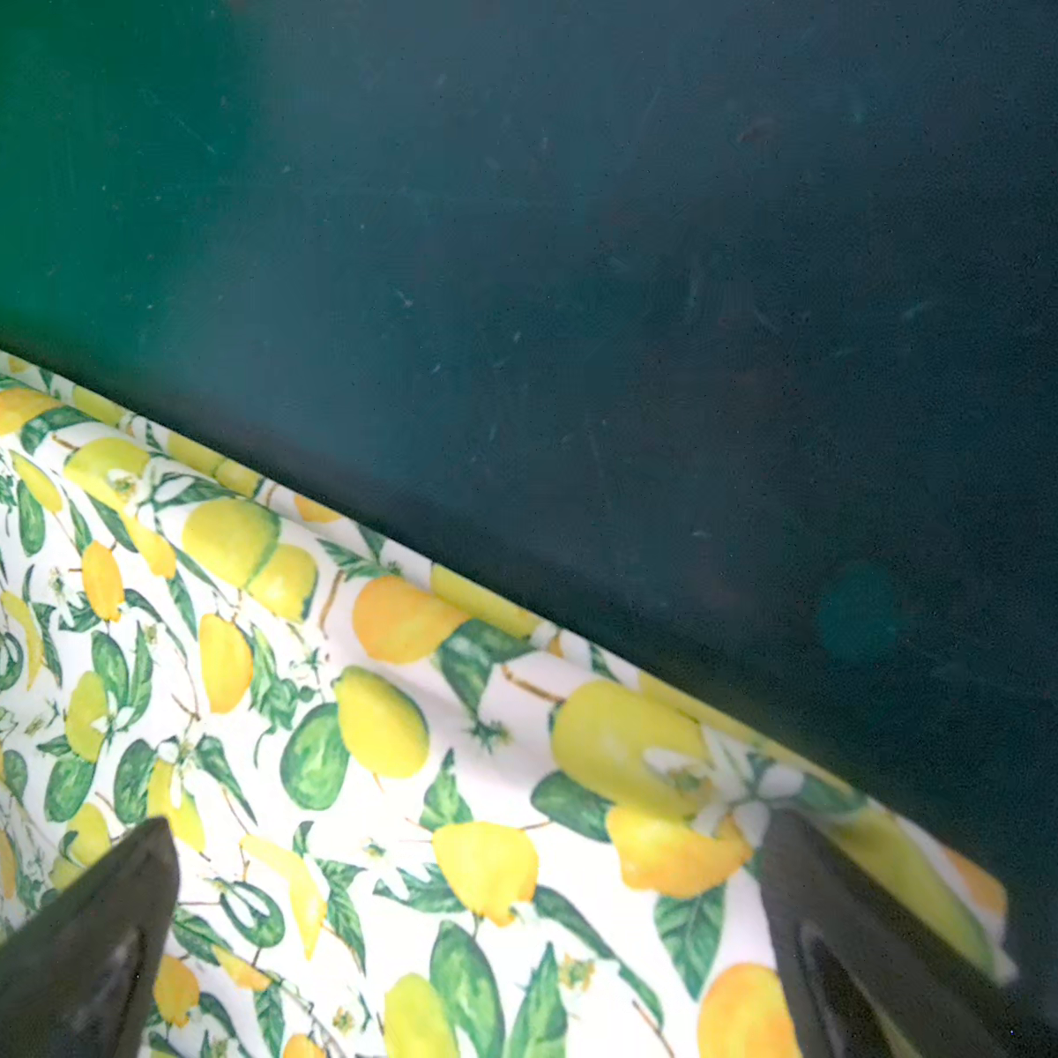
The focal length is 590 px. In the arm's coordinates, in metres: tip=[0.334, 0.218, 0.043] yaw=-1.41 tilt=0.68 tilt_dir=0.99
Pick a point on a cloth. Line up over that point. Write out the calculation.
Cloth: at (470, 821)
Spot straight below the gripper: (517, 788)
Error right in the image ≈ -0.011 m
Error up in the image ≈ -0.009 m
Image right, in the arm's axes = (cos(yaw), sin(yaw)) = (cos(-1.41), sin(-1.41)) = (0.160, -0.987)
Image up, in the arm's axes = (-sin(yaw), cos(yaw)) = (0.987, 0.160)
Move = error right × image right + error up × image up = -0.011 × (0.160, -0.987) + (-0.009) × (0.987, 0.160) = (-0.011, 0.009) m
Goal = tip + move = (0.334, 0.218) + (-0.011, 0.009) = (0.323, 0.227) m
Length of the move = √((-0.011)² + 0.009²) = 0.014 m
Lined up already (within 0.02 m)? 0.014 < 0.02, so yes
